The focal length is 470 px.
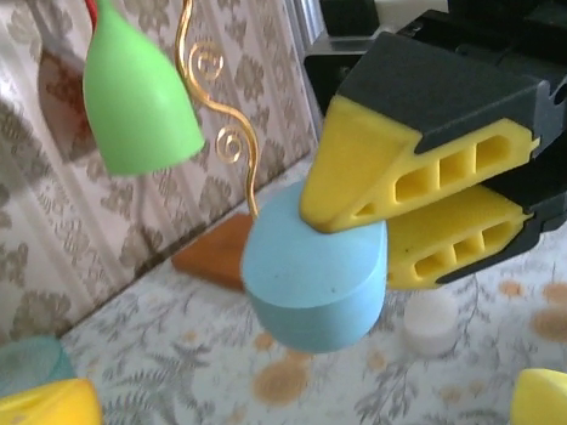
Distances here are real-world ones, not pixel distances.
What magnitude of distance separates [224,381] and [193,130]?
0.686 ft

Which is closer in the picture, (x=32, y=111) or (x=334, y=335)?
(x=334, y=335)

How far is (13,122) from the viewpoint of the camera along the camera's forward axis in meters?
0.479

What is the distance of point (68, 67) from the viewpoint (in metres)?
0.517

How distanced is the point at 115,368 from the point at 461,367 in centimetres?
30.7

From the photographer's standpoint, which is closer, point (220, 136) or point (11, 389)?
point (11, 389)

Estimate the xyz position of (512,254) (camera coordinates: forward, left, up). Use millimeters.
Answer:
(161, -80, -15)

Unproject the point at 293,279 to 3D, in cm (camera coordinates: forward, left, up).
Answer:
(12.2, -0.3, -1.8)

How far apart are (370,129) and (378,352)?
11.29 inches

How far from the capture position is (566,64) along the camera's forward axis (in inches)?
5.01

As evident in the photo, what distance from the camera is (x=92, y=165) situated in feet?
1.795

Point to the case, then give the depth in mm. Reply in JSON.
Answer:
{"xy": [311, 285], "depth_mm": 120}

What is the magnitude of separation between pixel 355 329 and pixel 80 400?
0.068 m

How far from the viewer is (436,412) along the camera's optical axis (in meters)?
0.313

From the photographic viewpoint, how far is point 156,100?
1.177ft

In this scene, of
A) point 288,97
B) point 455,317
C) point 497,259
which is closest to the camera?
point 497,259

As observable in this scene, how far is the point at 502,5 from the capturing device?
0.452 ft

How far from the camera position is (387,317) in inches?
16.12
